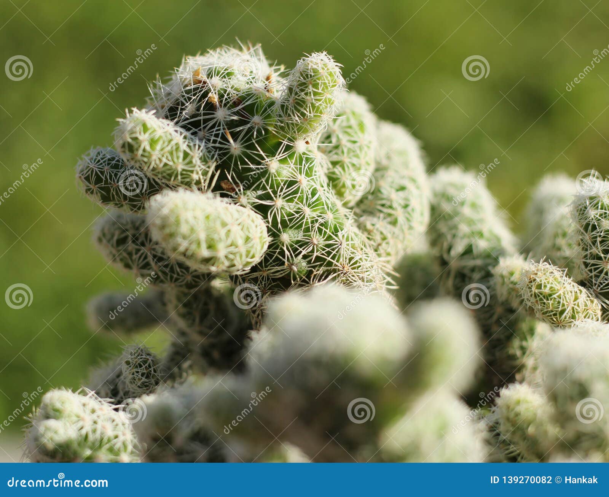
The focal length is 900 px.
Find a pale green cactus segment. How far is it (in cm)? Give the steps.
Position in the image: (396, 194)
Endpoints: (392, 263), (398, 124)
Span in the image = √((398 − 392)² + (263 − 124)²) = 139 px
Physical span ≈ 2.5 cm
Distance = focal length × physical span / span in the image = 900 × 2.5 / 139 = 16.2 cm
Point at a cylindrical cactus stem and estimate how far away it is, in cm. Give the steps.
Position in the image: (471, 245)
Endpoints: (450, 167), (500, 345)
Span in the image = √((500 − 450)² + (345 − 167)²) = 185 px
Physical span ≈ 3.4 cm
Distance = focal length × physical span / span in the image = 900 × 3.4 / 185 = 16.5 cm
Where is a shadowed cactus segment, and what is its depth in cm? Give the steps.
Position in the image: (553, 223)
Endpoints: (549, 174), (555, 264)
Span in the image = √((555 − 549)² + (264 − 174)²) = 90 px
Physical span ≈ 1.7 cm
Distance = focal length × physical span / span in the image = 900 × 1.7 / 90 = 17.0 cm
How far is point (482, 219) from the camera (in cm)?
16.7
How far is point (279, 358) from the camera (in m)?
0.11
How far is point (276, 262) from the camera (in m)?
0.14
